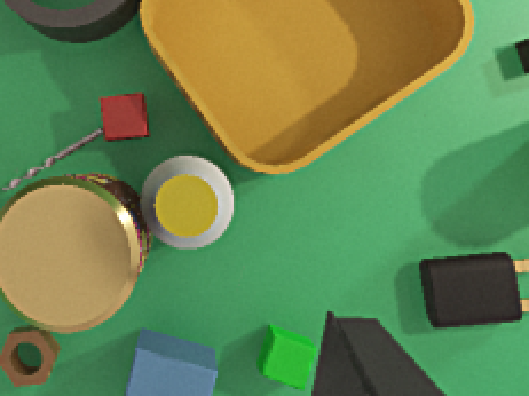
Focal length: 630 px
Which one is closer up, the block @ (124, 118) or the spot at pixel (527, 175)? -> The nearer one is the block @ (124, 118).
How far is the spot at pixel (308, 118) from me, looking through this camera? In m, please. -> Roughly 0.407 m from the viewpoint.
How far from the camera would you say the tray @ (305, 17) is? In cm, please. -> 40.4 cm.
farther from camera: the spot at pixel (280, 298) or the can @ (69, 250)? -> Looks like the spot at pixel (280, 298).
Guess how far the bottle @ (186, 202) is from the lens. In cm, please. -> Approximately 30.5 cm.
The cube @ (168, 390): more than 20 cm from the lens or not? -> Yes.
